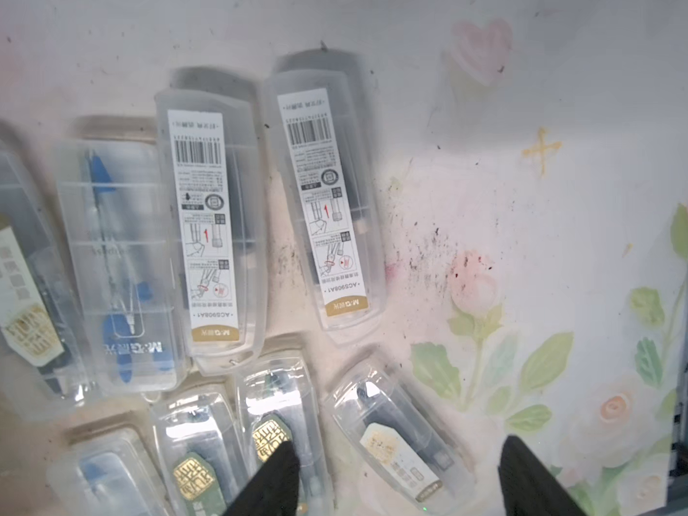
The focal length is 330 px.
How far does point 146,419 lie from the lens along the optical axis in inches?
9.02

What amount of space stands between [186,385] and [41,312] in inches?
3.19

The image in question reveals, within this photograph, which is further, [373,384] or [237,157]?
[373,384]

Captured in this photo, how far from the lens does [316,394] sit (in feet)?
0.757

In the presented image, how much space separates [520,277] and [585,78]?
12.6 centimetres

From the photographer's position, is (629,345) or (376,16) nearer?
(376,16)

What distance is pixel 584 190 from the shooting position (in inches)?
8.07

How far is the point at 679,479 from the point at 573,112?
0.357m

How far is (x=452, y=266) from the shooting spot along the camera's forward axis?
0.213m

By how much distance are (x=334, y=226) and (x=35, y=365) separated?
0.172 m

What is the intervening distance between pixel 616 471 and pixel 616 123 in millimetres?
274

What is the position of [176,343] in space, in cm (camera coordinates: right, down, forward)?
(-9.5, 4.7, 20.6)

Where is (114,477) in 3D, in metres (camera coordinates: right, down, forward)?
(-0.139, 0.127, 0.224)

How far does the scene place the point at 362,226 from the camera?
19.1 centimetres

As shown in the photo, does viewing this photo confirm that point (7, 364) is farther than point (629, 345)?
No

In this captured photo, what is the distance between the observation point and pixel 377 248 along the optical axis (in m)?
0.197

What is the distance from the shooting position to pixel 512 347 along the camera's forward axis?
227 millimetres

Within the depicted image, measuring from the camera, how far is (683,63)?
0.623ft

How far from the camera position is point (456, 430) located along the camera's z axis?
0.788ft

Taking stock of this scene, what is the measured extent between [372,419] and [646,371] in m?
0.229

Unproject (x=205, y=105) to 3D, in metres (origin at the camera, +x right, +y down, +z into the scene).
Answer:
(-0.068, -0.072, 0.179)
